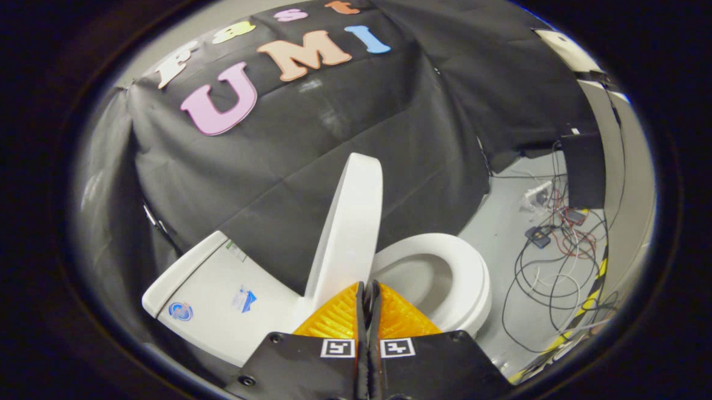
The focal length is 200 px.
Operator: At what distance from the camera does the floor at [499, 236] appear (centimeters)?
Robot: 61.9 centimeters.
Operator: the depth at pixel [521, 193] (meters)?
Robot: 0.722 meters.
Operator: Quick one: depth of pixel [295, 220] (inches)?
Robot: 26.0 inches.
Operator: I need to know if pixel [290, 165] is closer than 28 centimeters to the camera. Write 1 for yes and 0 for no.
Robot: 0
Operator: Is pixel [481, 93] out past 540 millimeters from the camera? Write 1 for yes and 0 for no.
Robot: 1
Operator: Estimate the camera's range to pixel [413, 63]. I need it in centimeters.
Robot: 78.0 centimeters.
